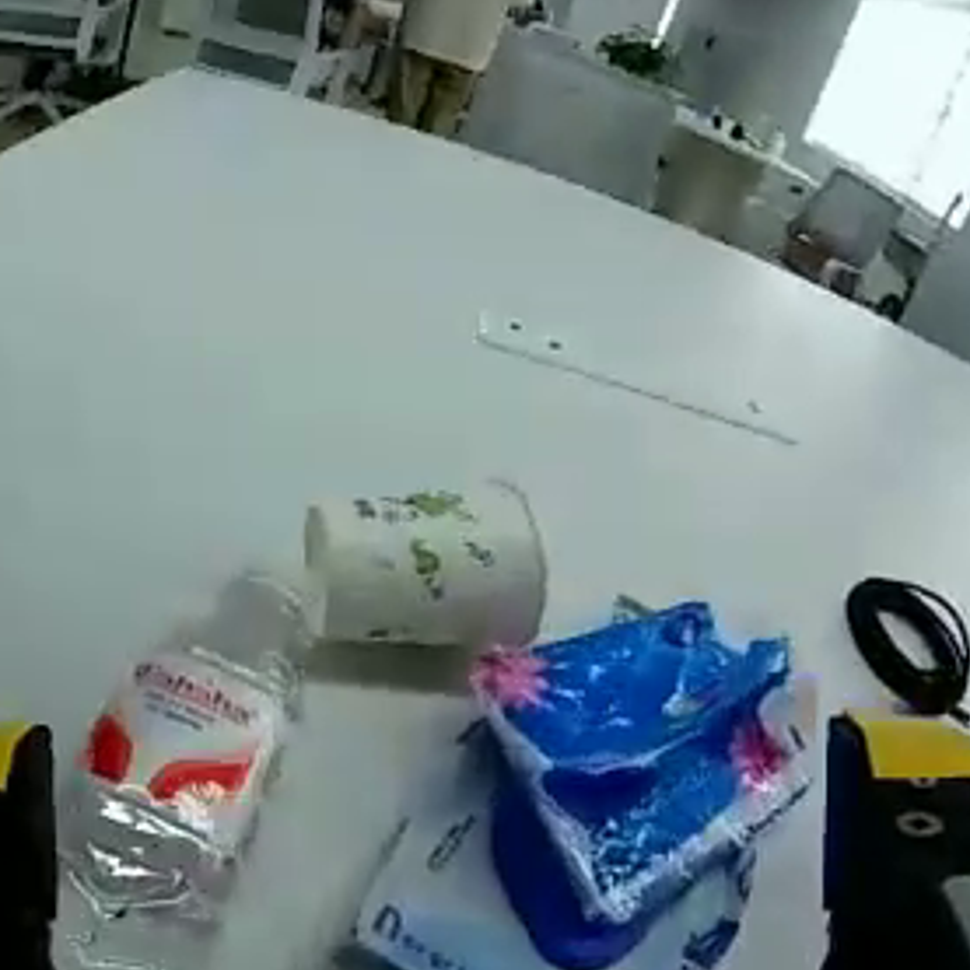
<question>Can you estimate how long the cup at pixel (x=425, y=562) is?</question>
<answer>8.7 cm</answer>
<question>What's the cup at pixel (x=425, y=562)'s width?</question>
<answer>5.7 cm</answer>
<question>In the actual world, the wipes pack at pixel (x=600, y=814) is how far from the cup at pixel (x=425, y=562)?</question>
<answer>10.9 cm</answer>
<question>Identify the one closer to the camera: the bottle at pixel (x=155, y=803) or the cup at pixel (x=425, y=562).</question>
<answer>the bottle</answer>
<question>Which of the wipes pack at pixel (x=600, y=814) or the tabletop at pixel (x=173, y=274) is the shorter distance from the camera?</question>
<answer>the wipes pack</answer>
